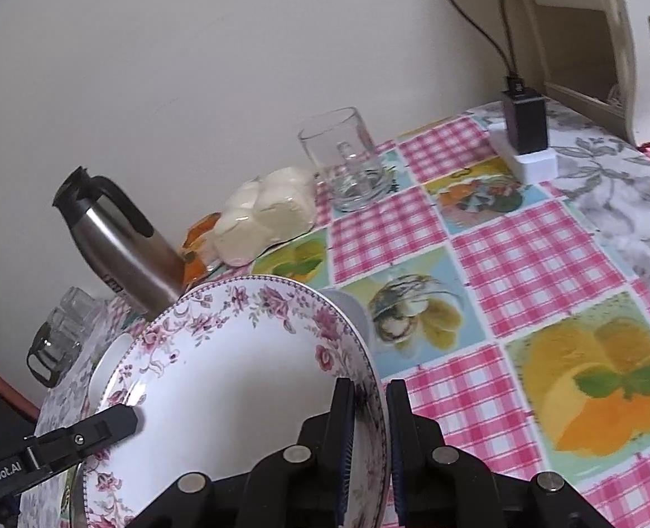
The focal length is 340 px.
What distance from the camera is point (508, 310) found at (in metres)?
0.24

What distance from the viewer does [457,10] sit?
0.43 meters

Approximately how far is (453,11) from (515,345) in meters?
0.54

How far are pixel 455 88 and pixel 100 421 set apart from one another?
64.0 cm

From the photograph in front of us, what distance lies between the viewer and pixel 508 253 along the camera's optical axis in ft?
0.89

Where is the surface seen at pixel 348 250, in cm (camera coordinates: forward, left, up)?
(38.2, -2.6, 1.5)

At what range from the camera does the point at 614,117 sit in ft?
1.07

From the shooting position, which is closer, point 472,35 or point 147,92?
point 472,35

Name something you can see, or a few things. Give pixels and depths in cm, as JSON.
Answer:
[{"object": "charger", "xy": [526, 129], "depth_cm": 29.0}, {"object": "plate", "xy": [225, 379], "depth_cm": 17.4}]

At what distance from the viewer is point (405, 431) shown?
0.08 meters

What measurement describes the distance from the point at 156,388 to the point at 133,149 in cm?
54.5

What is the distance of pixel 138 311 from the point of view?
1.714ft

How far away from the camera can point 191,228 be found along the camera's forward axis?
58.1 centimetres

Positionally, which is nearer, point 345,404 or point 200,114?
point 345,404

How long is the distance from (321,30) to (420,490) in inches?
23.04

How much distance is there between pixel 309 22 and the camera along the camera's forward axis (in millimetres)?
451

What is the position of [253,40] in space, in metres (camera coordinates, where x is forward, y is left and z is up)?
(0.464, 0.125, 0.364)

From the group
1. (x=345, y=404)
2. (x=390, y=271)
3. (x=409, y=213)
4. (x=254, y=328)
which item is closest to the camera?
(x=345, y=404)
